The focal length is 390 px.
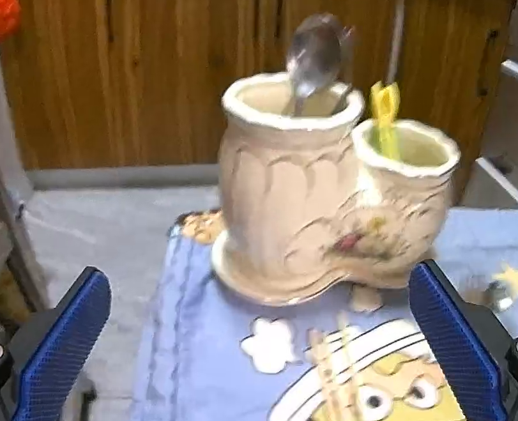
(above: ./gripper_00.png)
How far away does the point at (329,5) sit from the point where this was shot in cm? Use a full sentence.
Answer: In camera coordinates, the point at (329,5) has a depth of 98.2 centimetres.
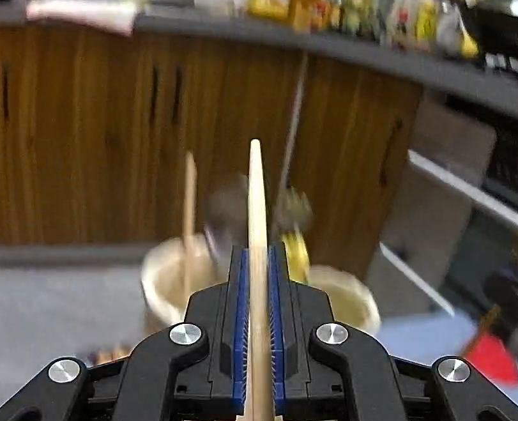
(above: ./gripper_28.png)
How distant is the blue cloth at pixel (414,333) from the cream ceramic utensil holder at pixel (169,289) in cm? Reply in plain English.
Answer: Straight-line distance, the cream ceramic utensil holder at pixel (169,289) to the blue cloth at pixel (414,333): 31.3 centimetres.
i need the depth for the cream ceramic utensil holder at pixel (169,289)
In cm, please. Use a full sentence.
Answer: The camera is separated from the cream ceramic utensil holder at pixel (169,289) by 23.2 centimetres.
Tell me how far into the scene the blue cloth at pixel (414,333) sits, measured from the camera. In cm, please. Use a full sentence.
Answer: From the look of it, the blue cloth at pixel (414,333) is 41.9 centimetres from the camera.
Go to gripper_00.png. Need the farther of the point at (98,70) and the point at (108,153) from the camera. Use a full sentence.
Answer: Comparing the point at (98,70) with the point at (108,153), the object at greater depth is the point at (108,153).
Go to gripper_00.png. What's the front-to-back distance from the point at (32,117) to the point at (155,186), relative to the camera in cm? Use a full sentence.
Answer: The difference in camera distance, the point at (155,186) minus the point at (32,117), is 22.8 centimetres.
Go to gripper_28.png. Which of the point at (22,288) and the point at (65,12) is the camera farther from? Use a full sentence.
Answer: Ranking the point at (22,288) and the point at (65,12) by depth, the farther comes out as the point at (22,288).
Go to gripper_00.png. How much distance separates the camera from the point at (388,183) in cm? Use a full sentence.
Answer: The depth at the point at (388,183) is 24.6 centimetres.
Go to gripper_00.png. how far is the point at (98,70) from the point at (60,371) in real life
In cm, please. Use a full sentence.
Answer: As the crow flies, the point at (60,371) to the point at (98,70) is 109.9 centimetres.
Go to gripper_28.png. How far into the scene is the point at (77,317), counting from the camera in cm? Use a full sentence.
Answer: From the lens, the point at (77,317) is about 99.5 centimetres away.
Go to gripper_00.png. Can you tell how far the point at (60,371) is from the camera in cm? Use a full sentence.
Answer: The z-distance from the camera to the point at (60,371) is 7.8 centimetres.
